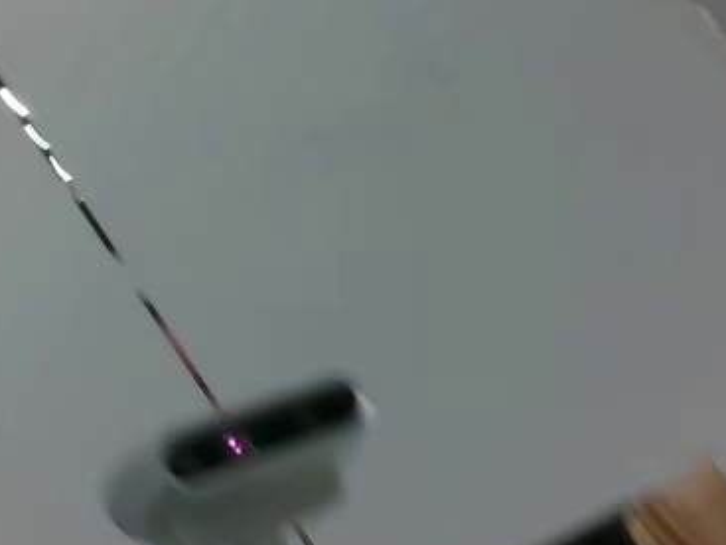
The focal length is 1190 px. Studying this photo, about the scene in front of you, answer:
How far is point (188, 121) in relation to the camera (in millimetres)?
759

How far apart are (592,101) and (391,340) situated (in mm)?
202

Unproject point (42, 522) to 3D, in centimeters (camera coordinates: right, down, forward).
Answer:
(-19.8, 15.4, 74.2)

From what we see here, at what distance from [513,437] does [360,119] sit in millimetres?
225

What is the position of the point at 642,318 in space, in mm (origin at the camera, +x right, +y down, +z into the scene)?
(178, 29, 774)

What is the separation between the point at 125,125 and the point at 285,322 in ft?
0.534

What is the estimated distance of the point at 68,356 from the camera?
74.7 cm

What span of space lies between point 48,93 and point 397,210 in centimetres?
23.6

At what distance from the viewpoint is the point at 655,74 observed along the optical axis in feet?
2.556

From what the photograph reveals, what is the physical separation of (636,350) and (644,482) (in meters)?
0.083

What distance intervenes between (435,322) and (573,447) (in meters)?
0.117

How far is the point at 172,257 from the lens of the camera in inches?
29.76

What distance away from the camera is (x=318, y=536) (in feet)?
2.488

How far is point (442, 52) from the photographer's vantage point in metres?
0.771

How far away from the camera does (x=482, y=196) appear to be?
30.30 inches

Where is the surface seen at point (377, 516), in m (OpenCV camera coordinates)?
(0.009, 0.153, 0.762)

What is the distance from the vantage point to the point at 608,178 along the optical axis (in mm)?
775

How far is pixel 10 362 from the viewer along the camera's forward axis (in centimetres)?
74.4
